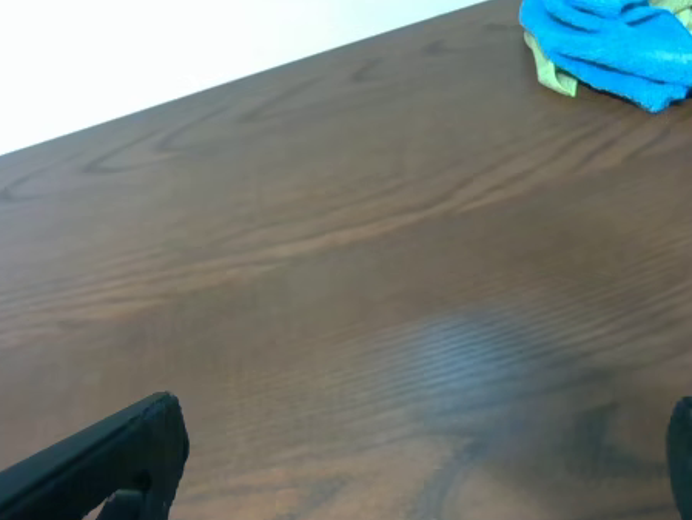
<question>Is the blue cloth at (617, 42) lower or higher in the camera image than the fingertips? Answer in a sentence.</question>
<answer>The blue cloth at (617, 42) is higher in the camera image.</answer>
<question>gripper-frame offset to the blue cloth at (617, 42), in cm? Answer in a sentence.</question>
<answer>You'd move 16.7 centimetres to the right, 5.7 centimetres up and 39.3 centimetres forward.</answer>
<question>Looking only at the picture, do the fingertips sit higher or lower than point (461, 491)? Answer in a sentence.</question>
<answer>In the picture, the fingertips appear higher than point (461, 491).</answer>
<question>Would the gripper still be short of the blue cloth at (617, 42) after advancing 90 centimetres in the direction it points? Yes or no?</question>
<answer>no</answer>
